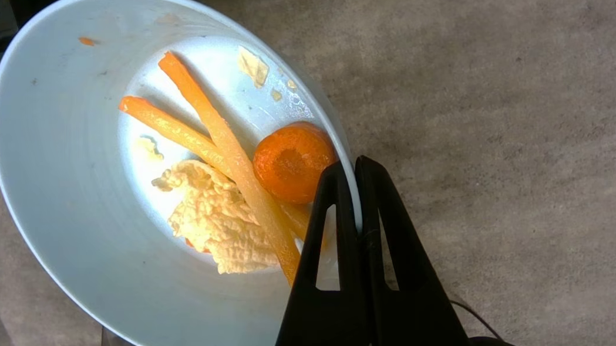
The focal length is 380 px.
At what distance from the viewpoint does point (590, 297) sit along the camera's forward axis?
0.685m

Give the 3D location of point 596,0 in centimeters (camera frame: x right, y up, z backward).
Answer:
(46.4, 27.8, -59.1)

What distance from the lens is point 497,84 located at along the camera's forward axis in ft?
2.062

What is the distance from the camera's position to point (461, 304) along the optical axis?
0.706 metres

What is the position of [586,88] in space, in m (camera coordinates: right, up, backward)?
(0.469, 0.143, -0.616)

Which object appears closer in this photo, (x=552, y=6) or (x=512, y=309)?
(x=552, y=6)

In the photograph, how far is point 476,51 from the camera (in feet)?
2.085

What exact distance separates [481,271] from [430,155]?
24.2 cm

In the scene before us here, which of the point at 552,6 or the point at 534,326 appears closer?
the point at 552,6

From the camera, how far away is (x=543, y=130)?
2.051 ft

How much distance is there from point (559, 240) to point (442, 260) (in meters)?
0.208

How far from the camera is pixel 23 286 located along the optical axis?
95.4 cm

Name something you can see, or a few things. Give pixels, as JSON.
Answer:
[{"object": "dish", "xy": [92, 219]}]

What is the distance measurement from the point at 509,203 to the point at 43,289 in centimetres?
108.3

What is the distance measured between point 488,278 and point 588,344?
256mm

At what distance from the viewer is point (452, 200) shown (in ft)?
2.209

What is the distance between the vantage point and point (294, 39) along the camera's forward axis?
69.4 cm
